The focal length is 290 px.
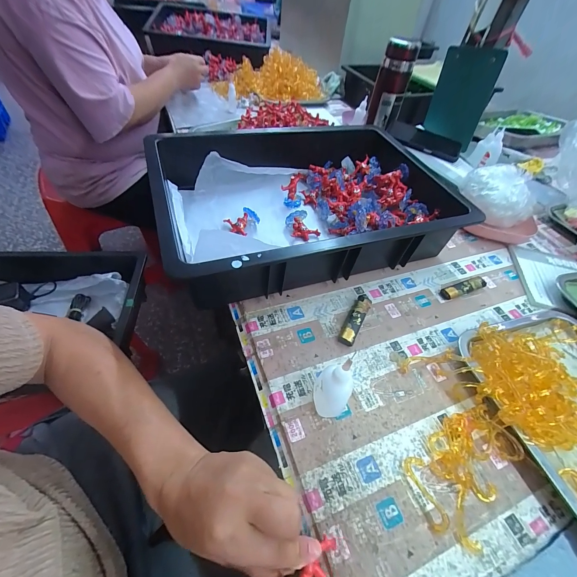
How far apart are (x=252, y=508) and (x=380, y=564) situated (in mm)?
131

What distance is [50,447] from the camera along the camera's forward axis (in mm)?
342

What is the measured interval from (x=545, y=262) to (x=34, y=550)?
2.431 ft

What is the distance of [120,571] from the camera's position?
28.4 centimetres

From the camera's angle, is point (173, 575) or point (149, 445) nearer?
point (149, 445)

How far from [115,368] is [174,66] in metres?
0.890

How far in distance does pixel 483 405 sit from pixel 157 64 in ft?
3.822

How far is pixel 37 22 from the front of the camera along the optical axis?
0.558 m

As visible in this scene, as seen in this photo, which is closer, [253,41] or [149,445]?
[149,445]

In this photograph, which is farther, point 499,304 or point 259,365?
point 499,304

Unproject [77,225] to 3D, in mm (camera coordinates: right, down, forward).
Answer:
(-759, -227, 1038)

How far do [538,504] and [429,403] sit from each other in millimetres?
122

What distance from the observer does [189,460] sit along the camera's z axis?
0.251 m

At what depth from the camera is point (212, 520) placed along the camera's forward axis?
193 millimetres

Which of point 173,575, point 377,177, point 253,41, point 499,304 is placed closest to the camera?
point 173,575

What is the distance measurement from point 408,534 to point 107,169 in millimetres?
972

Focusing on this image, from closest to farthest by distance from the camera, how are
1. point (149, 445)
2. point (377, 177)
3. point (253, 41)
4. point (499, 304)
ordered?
point (149, 445)
point (499, 304)
point (377, 177)
point (253, 41)

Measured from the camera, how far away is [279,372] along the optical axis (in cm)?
33.1

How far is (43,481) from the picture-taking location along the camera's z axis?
29.3 centimetres

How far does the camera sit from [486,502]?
0.272 meters

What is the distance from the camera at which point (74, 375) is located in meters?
0.286

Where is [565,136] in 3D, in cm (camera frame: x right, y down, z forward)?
(63.7, -35.0, 66.4)

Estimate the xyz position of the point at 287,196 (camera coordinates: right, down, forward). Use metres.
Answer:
(-0.001, -0.165, 0.516)
